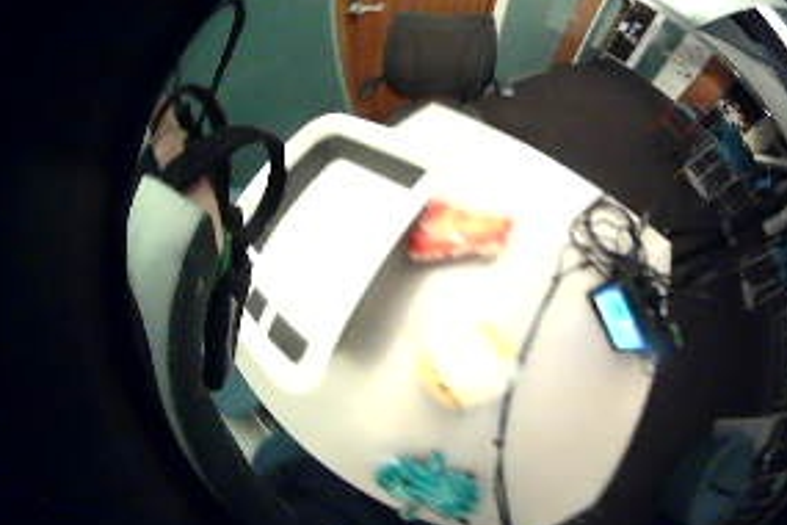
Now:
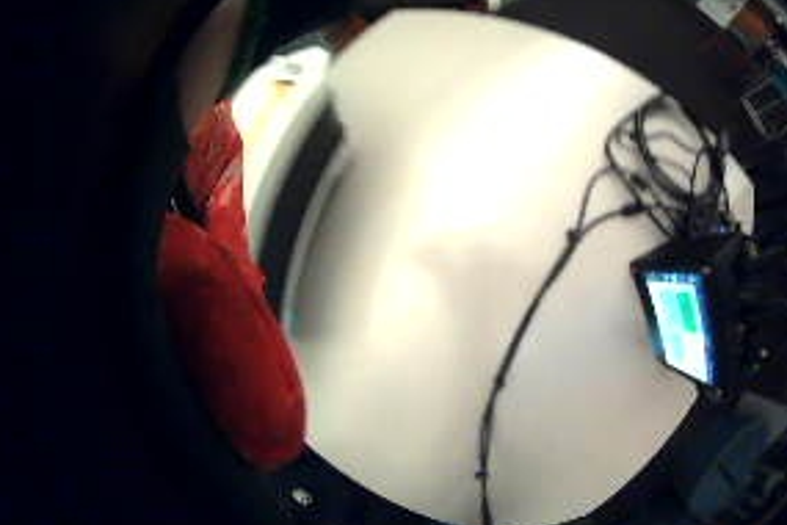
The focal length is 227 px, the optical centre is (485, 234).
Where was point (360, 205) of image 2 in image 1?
[424, 263]
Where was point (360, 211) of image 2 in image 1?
[424, 266]
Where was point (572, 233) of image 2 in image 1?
[555, 277]
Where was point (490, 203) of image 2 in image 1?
[506, 263]
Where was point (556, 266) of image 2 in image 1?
[547, 296]
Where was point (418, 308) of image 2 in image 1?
[466, 324]
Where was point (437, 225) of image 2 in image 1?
[477, 276]
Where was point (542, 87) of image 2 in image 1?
[532, 190]
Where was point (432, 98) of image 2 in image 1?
[466, 196]
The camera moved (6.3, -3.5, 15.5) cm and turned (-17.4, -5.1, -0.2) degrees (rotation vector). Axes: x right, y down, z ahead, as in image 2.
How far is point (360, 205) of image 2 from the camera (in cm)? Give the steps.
Match in image 1: (424, 263)
Lens distortion: too large to triangulate
Depth: about 21.3 cm
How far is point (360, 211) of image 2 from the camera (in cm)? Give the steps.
Match in image 1: (424, 266)
Lens distortion: too large to triangulate
Depth: about 21.2 cm
